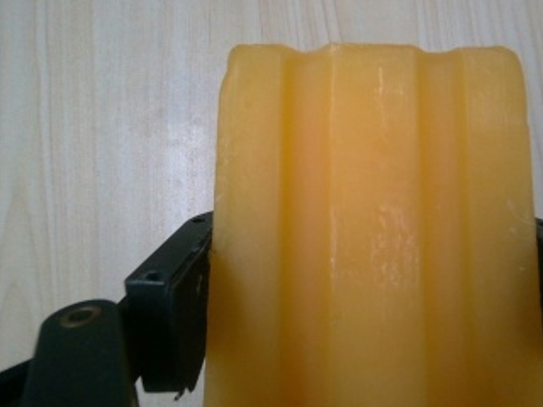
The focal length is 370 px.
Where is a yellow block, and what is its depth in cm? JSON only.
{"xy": [369, 221], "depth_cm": 7.4}
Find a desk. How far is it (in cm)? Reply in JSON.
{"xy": [89, 128], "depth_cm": 17.3}
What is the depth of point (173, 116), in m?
0.174
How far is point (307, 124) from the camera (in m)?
0.078
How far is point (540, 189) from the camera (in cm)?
16.7
